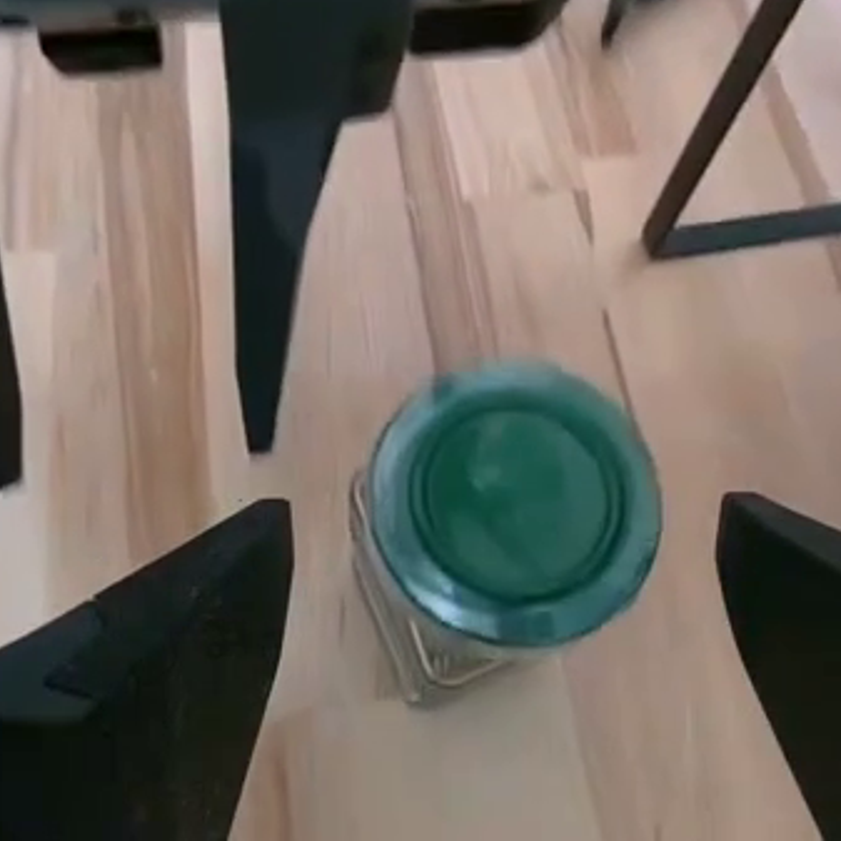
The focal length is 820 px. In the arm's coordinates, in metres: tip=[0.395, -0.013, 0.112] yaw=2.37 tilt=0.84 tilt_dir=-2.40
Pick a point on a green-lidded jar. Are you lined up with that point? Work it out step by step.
Green-lidded jar: at (512, 515)
Spot straight below the gripper: (501, 557)
Offset right in the picture ≈ 0.001 m
Offset up in the picture ≈ 0.006 m
Picture right, in the arm's axes = (cos(yaw), sin(yaw)) = (cos(2.37), sin(2.37)) = (-0.717, 0.697)
Picture up, in the arm's axes = (-sin(yaw), cos(yaw)) = (-0.697, -0.717)
Move = offset right × picture right + offset up × picture up = 0.001 × (-0.717, 0.697) + 0.006 × (-0.697, -0.717) = (-0.005, -0.004) m
Goal = tip + move = (0.395, -0.013) + (-0.005, -0.004) = (0.390, -0.017) m
Length of the move = √((-0.005)² + (-0.004)²) = 0.006 m
Lined up (within 0.02 m)? 0.006 < 0.02, so yes
